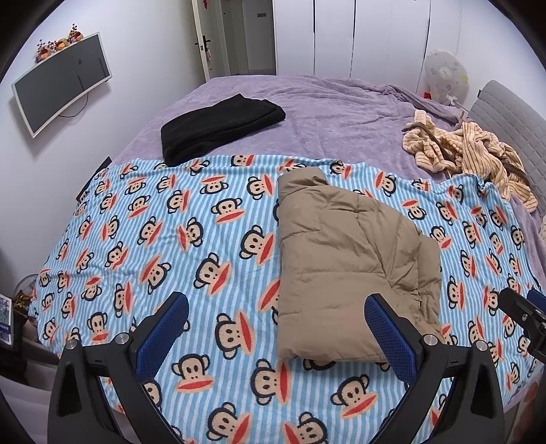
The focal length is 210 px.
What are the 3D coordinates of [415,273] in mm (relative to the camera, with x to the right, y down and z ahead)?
(245, 70, 305)

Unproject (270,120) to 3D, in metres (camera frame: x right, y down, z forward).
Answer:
(-0.018, -0.422, 0.708)

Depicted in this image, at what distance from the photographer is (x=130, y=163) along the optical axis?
60.5 centimetres

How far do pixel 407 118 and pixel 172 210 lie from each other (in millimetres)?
1173

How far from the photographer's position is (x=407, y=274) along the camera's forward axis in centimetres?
29.8

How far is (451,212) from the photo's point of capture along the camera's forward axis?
0.476 meters

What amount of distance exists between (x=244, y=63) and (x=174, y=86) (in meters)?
2.576

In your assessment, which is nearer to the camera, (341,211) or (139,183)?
(341,211)

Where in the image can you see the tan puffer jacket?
[341,266]

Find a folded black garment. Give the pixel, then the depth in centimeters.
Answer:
(218, 128), 63.7 centimeters

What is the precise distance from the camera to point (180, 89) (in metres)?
1.592

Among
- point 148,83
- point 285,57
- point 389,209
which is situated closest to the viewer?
point 389,209

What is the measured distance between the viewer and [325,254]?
1.018ft

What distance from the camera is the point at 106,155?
1.105 metres

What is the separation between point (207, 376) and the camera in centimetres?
29.2

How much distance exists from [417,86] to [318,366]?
253.7cm

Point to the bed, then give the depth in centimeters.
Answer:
(324, 102), 86.6 centimeters

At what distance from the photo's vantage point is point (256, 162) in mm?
577

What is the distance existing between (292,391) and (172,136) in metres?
0.821

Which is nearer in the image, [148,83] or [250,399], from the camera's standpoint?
[250,399]

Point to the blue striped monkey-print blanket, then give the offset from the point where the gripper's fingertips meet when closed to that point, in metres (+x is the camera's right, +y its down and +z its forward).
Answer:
(154, 239), offset (-0.294, -0.020, 0.320)

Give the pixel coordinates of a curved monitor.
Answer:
(61, 82)
